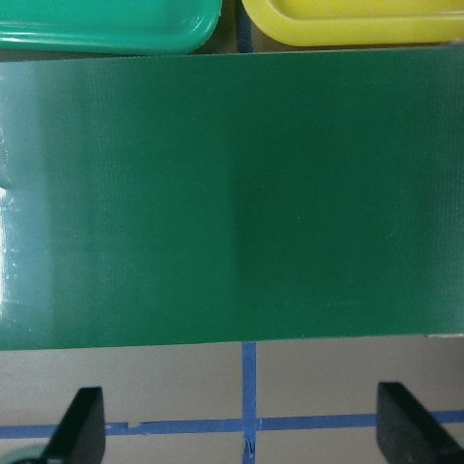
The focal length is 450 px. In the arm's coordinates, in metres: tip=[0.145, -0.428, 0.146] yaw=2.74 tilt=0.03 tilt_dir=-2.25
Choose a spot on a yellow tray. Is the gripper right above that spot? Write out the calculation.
Yellow tray: at (302, 23)
Spot straight below the gripper: (225, 326)
Error right in the image ≈ 0.049 m
Error up in the image ≈ 0.169 m
Image right, in the arm's axes = (cos(yaw), sin(yaw)) = (cos(2.74), sin(2.74)) = (-0.920, 0.391)
Image up, in the arm's axes = (-sin(yaw), cos(yaw)) = (-0.391, -0.920)
Move = error right × image right + error up × image up = 0.049 × (-0.920, 0.391) + 0.169 × (-0.391, -0.920) = (-0.111, -0.136) m
New position = tip + move = (0.145, -0.428) + (-0.111, -0.136) = (0.034, -0.564) m
Length of the move = √((-0.111)² + (-0.136)²) = 0.176 m
Lined up (within 0.02 m)? 0.176 ≥ 0.02, so no
